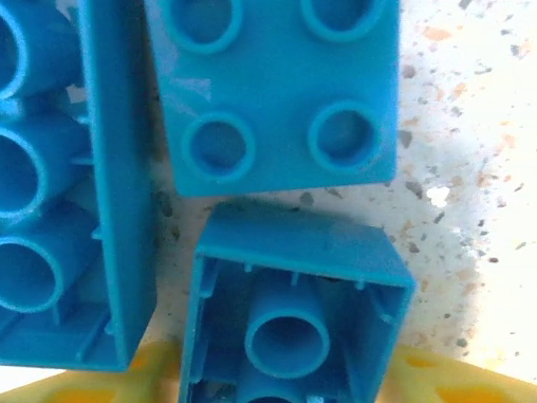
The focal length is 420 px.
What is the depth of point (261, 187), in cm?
5.9
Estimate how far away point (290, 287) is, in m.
0.069
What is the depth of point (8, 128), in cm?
5.6
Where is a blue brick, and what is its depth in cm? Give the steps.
Position in the image: (276, 44)
Edge pixels: (156, 72), (397, 72)
Span in pixels = 397 − 156 = 241 px
Physical span ≈ 3.1 cm
Depth = focal length × physical span / span in pixels = 420 × 3.1 / 241 = 5.4 cm
